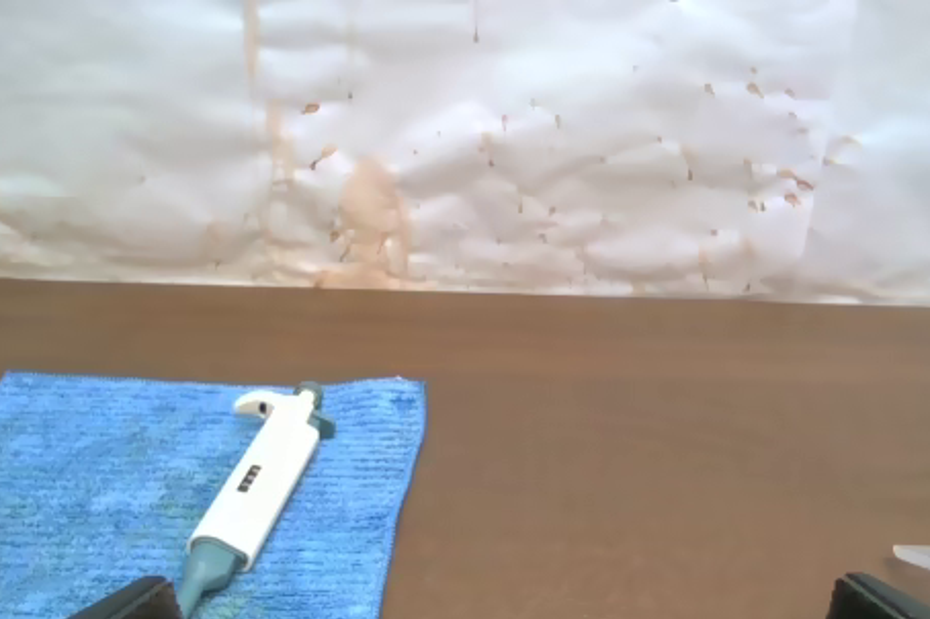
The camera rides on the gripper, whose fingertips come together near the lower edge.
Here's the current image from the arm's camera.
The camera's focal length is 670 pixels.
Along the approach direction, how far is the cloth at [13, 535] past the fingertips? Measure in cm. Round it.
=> 17
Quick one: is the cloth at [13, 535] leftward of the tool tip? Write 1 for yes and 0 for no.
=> 1
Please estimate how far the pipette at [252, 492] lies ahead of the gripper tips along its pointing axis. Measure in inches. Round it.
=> 8
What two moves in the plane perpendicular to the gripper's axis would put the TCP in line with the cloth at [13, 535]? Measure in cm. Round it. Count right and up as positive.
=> -25, -15
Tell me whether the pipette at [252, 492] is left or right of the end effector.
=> left
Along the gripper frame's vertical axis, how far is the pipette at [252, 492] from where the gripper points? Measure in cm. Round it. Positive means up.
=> -13
